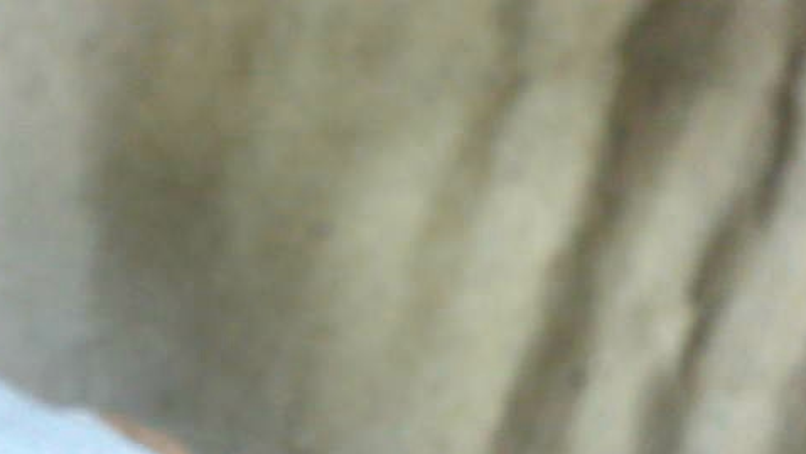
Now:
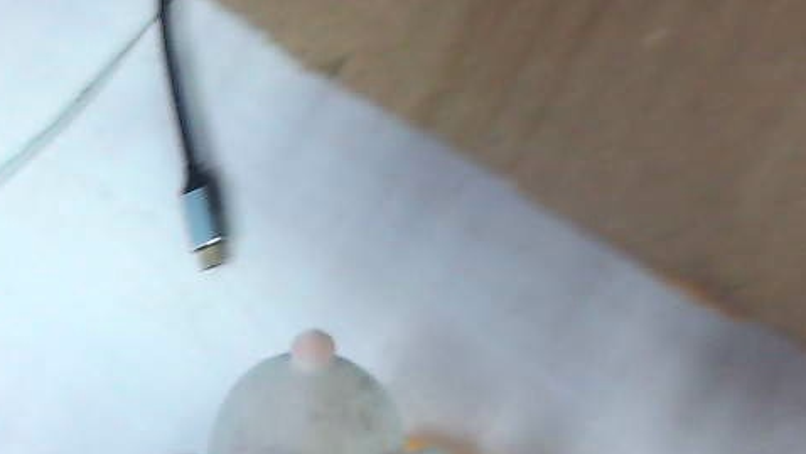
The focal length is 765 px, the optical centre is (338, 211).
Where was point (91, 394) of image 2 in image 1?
out of view
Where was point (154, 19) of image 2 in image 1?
out of view
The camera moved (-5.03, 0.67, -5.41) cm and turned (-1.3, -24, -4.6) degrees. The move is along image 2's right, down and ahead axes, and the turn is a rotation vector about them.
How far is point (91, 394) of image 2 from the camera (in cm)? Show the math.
Match in image 1: out of view, so can't triangulate
Depth by eye ≈ 25.8 cm
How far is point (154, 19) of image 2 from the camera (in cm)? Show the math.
Match in image 1: out of view, so can't triangulate
Depth by eye ≈ 30.3 cm
